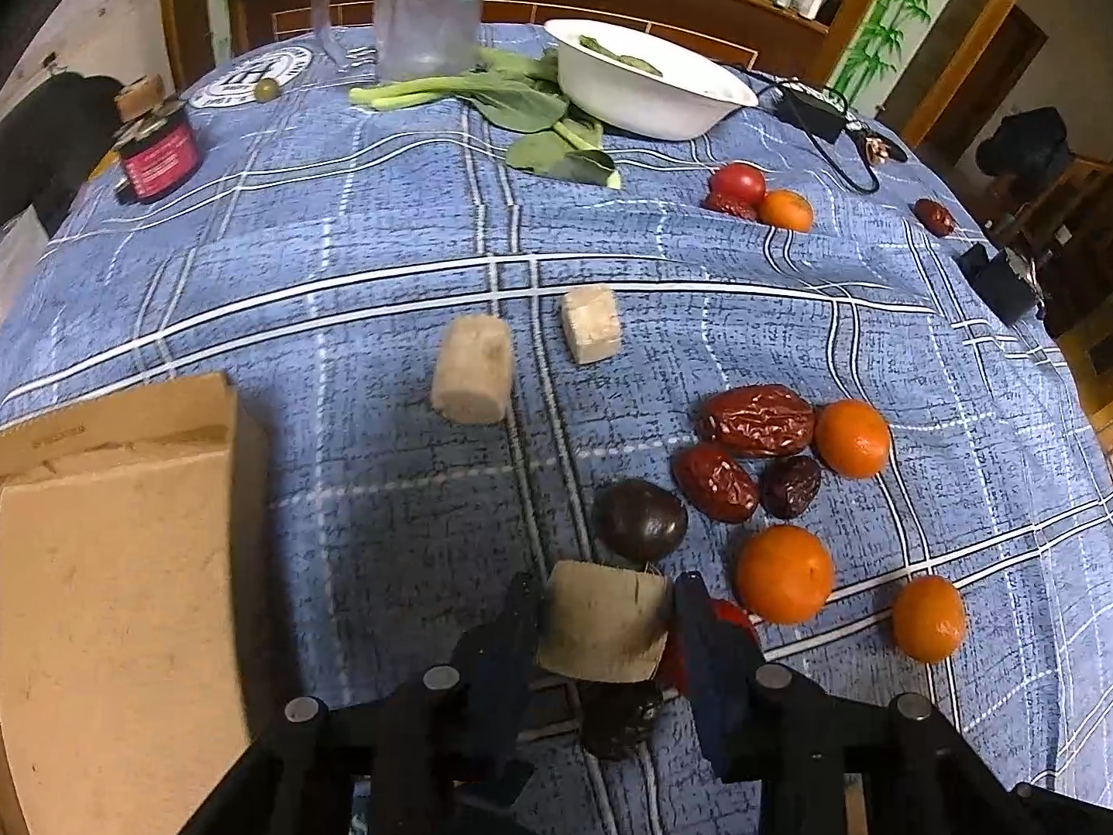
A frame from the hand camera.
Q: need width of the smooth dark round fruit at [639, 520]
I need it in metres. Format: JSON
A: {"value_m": 0.030}
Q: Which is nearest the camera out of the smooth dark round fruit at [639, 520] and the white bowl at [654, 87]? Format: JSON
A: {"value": "smooth dark round fruit"}
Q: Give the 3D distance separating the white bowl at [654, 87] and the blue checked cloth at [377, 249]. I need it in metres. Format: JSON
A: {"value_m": 0.178}
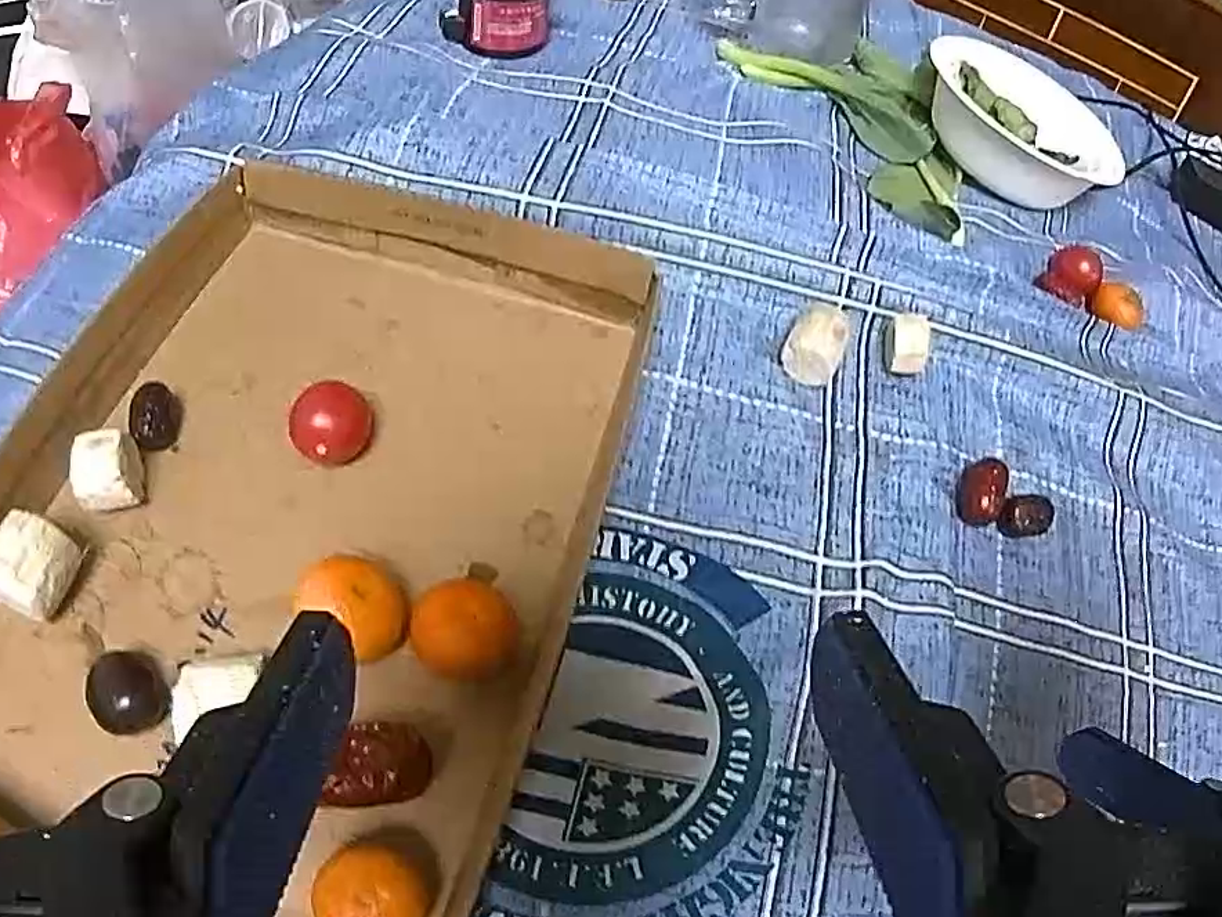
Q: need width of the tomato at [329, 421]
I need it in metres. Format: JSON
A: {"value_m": 0.032}
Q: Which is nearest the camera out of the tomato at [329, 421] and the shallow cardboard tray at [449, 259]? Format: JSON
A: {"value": "tomato"}
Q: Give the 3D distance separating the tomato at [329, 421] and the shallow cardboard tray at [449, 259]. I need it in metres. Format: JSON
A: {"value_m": 0.113}
